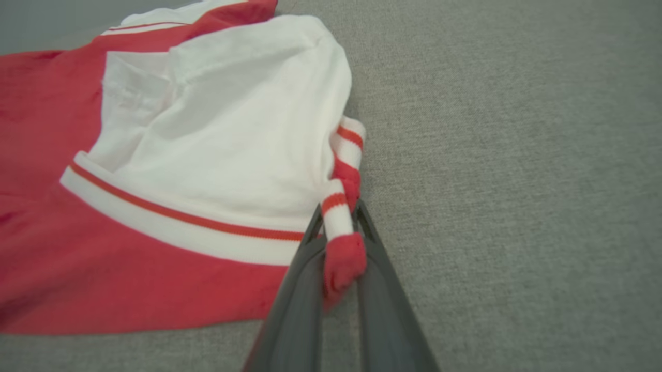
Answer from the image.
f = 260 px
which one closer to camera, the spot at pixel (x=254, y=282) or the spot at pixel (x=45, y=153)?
spot at pixel (x=254, y=282)
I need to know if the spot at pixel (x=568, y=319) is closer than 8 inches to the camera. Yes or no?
Yes.
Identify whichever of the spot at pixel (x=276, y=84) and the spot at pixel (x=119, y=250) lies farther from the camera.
spot at pixel (x=276, y=84)
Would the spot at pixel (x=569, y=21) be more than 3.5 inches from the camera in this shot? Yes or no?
Yes.
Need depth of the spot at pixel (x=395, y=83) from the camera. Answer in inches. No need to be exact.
6
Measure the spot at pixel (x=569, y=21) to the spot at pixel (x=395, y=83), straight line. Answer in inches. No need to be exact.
5
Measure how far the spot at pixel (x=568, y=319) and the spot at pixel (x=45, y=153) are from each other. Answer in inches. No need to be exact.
10
